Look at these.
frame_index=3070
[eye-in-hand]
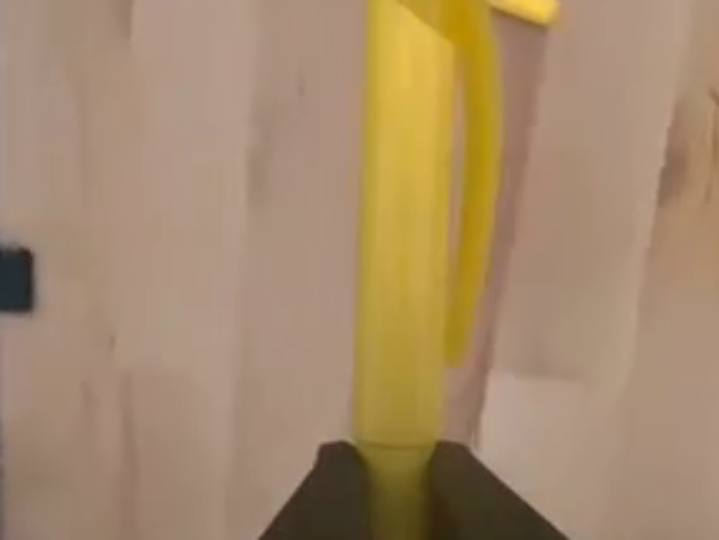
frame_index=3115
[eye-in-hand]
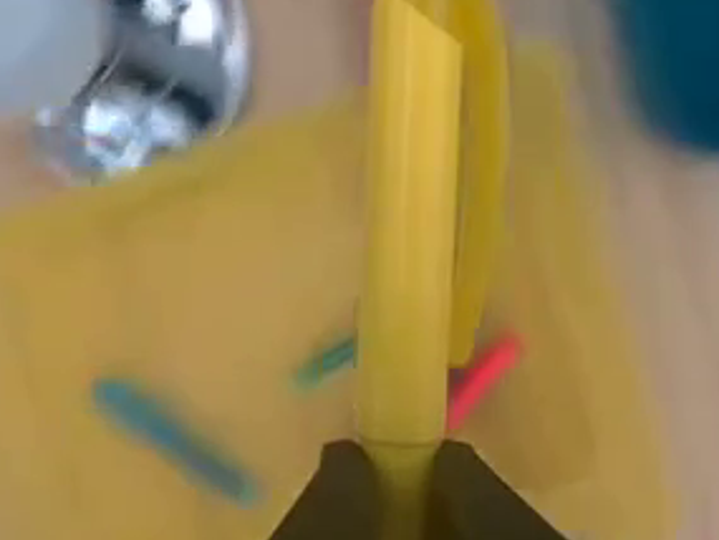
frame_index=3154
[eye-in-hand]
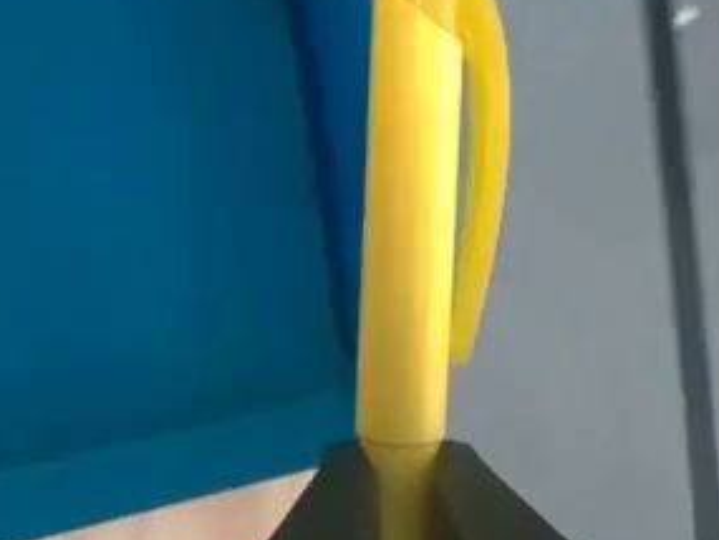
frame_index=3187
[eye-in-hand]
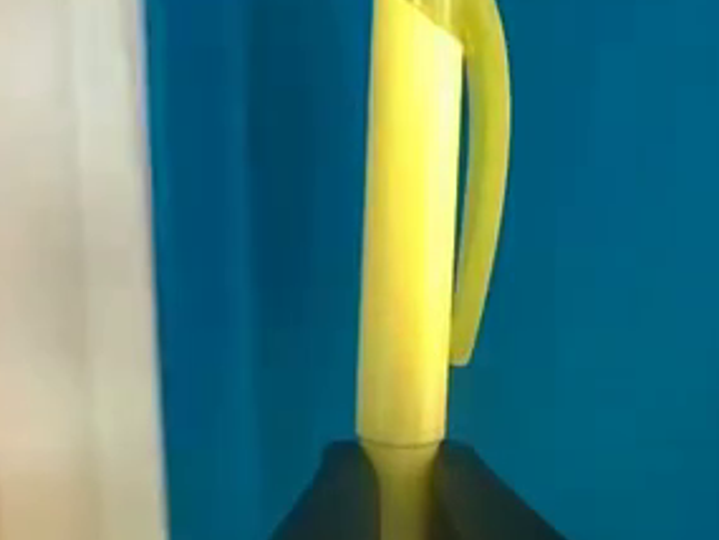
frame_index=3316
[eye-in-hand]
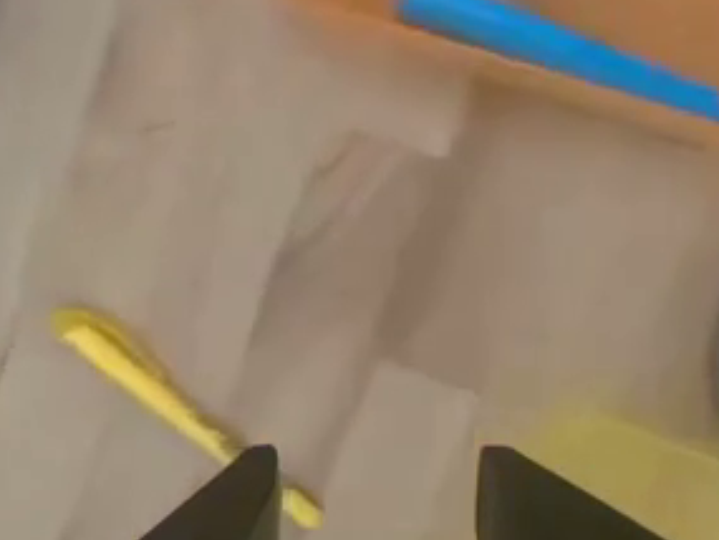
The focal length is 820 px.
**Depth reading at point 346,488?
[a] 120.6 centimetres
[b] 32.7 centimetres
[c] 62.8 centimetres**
b

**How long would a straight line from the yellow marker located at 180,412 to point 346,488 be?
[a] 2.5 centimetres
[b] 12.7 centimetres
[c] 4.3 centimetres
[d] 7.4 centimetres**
d

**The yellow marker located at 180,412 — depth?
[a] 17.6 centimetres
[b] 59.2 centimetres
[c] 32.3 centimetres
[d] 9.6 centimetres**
c

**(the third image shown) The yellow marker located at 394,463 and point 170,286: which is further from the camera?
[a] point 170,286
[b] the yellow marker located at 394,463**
a

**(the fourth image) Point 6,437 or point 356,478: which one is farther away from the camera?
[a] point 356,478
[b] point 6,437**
b

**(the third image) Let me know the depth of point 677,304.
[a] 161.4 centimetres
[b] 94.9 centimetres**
a

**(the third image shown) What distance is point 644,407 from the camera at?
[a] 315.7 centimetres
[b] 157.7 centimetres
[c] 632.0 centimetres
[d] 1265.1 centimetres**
b

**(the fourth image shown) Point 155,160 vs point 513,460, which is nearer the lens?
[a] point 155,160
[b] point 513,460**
a

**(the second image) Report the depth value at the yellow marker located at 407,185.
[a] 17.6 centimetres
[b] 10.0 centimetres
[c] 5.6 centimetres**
b

